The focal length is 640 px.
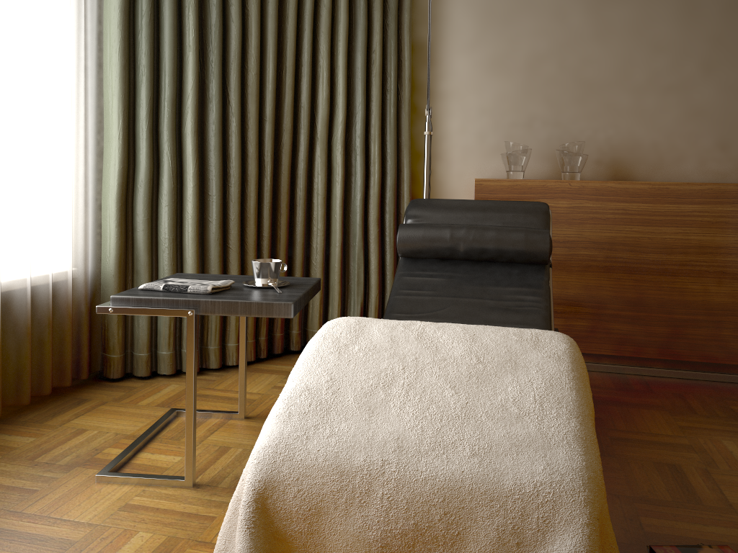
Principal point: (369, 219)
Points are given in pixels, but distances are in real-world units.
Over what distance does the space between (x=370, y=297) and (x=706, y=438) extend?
163 cm

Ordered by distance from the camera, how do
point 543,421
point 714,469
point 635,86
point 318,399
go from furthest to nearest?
1. point 635,86
2. point 714,469
3. point 318,399
4. point 543,421

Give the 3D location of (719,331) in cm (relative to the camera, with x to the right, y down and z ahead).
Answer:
(158, 51, 286)

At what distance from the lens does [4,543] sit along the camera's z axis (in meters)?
1.46

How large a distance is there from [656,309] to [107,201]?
8.09 feet

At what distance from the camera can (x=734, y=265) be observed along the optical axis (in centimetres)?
284

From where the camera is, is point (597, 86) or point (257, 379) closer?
point (257, 379)

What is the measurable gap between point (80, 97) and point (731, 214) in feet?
9.23

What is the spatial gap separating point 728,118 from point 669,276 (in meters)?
0.95

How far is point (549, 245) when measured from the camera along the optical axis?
2.28 metres

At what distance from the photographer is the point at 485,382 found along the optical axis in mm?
1259

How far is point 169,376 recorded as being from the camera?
2.77 metres

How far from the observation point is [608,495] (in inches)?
69.4

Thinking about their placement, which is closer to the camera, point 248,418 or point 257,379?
point 248,418

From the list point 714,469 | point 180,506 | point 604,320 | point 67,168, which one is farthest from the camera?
point 604,320

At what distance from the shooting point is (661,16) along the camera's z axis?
327cm

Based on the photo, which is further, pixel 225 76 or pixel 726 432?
pixel 225 76

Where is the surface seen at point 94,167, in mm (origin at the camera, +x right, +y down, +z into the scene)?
(-1132, -214, 2628)

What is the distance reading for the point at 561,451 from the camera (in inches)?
42.7

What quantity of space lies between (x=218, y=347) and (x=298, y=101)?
122 cm

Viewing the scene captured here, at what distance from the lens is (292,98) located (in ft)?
9.97

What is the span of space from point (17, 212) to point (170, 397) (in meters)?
0.89

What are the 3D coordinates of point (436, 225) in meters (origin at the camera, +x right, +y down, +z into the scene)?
(0.25, 0.02, 2.40)
